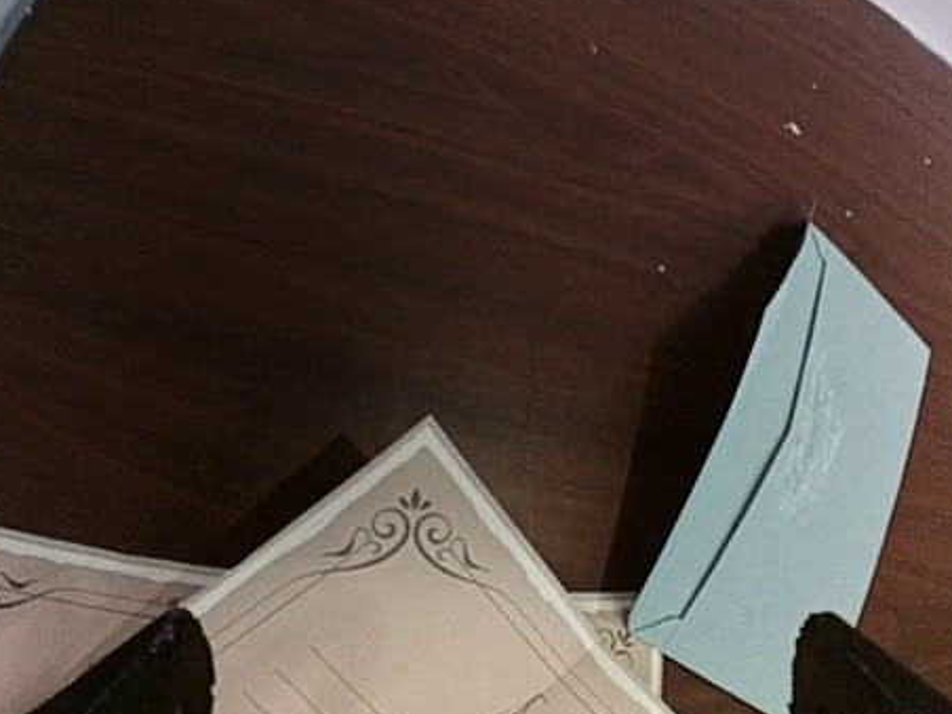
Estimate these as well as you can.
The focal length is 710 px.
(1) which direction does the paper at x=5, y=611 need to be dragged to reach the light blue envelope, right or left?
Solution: Right
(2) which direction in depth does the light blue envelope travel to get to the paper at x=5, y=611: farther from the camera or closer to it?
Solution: Closer
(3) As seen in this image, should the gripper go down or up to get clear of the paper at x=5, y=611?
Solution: Up
